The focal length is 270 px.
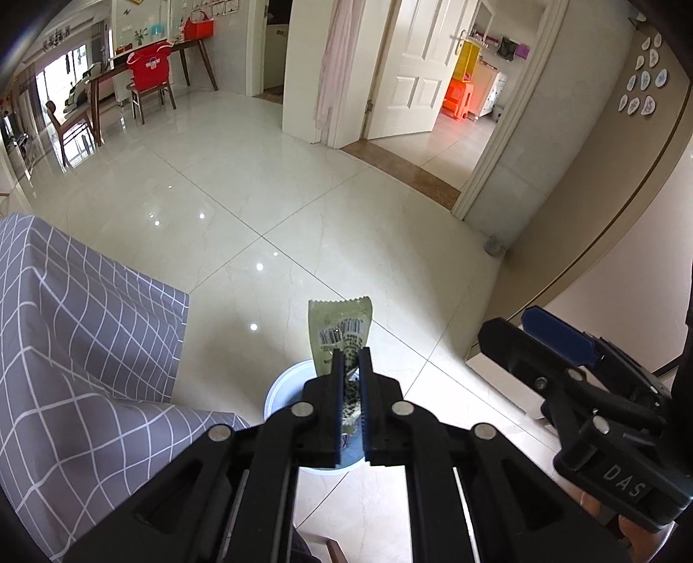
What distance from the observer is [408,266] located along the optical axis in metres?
1.052

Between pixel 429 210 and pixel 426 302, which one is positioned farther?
pixel 429 210

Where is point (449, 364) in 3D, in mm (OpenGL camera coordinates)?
(350, -262, -855)

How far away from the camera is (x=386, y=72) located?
118.8 cm

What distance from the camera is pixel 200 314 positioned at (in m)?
0.799

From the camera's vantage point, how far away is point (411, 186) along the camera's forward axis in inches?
54.28

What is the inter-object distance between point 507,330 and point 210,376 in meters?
0.817

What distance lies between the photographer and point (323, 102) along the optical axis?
1.223m

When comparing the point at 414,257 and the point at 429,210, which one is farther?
the point at 429,210

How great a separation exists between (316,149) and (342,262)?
0.872 metres

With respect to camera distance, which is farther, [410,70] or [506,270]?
[410,70]

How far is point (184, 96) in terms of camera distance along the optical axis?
194.8cm

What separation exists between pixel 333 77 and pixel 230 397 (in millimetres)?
1508

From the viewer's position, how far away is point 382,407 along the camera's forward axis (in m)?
0.082

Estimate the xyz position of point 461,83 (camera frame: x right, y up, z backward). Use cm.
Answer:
(117.0, 216.1, -197.5)

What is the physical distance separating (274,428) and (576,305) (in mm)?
628

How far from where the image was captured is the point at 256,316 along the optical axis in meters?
0.835
